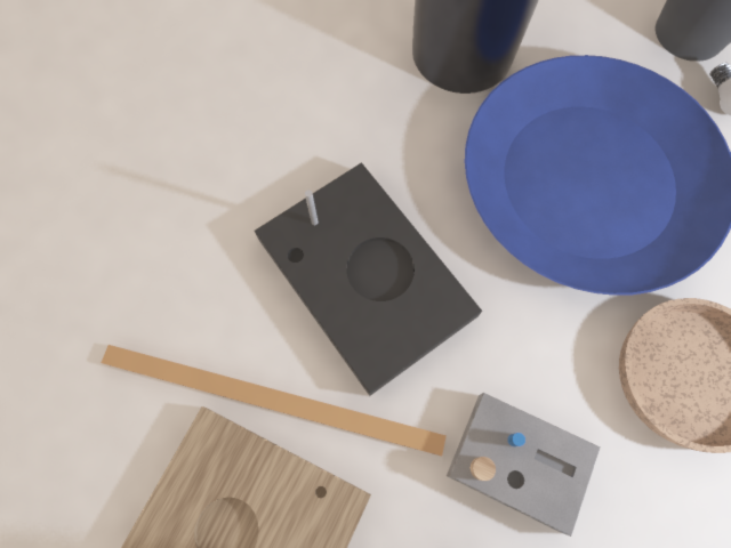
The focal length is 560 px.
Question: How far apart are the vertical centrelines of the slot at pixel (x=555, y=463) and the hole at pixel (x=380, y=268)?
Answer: ~15.5 centimetres

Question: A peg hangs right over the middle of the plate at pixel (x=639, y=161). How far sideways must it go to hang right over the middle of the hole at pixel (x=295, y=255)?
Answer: ~21.3 centimetres

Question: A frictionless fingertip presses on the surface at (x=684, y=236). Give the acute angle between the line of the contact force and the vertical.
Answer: ~28 deg

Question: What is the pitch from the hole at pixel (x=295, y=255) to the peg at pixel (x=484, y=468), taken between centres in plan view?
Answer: ~17.2 centimetres

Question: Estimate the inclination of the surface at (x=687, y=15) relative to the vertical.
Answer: ~7 deg

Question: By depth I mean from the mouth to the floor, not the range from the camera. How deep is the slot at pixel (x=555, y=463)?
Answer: ~0.4 centimetres

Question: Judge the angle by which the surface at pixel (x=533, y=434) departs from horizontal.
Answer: ~0 deg

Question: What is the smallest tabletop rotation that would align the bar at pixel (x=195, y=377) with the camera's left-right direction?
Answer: ~15 deg

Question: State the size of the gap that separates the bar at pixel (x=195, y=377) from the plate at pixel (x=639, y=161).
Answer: ~11.6 centimetres

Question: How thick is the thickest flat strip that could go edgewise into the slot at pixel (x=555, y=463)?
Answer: ~0.6 centimetres

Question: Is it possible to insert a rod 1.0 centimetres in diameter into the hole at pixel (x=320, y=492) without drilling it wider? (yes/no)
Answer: No

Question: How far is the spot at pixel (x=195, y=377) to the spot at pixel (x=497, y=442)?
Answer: ~18.7 centimetres

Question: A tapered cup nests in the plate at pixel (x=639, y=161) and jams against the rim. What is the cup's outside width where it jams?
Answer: ~18.0 centimetres

